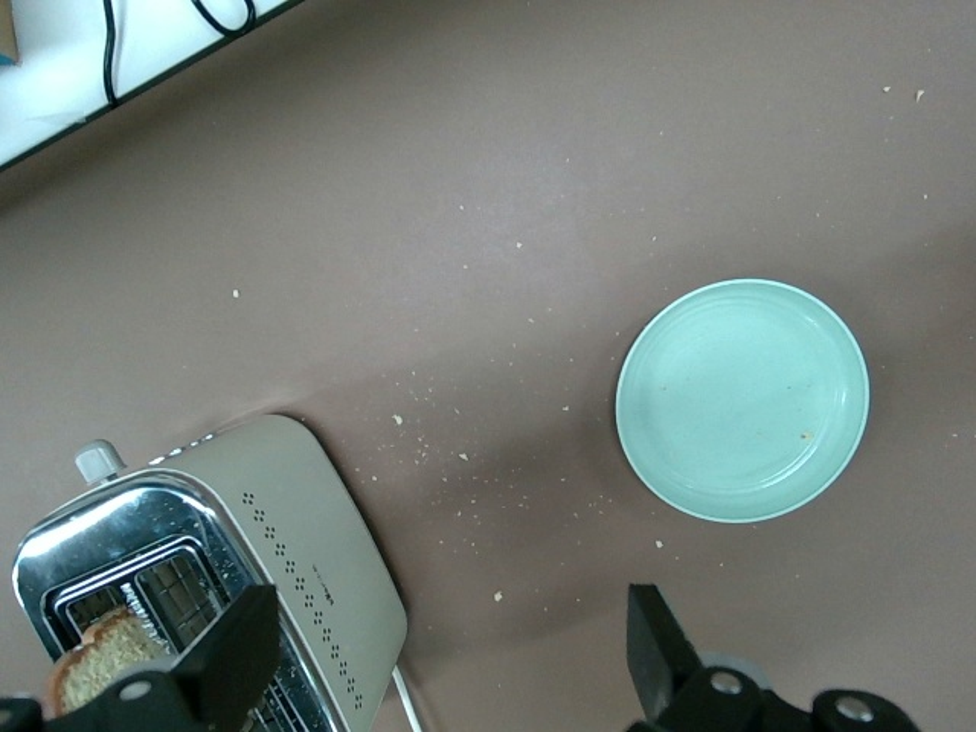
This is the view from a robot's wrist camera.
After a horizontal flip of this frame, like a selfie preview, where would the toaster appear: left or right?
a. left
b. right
b.
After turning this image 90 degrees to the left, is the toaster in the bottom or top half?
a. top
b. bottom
b.
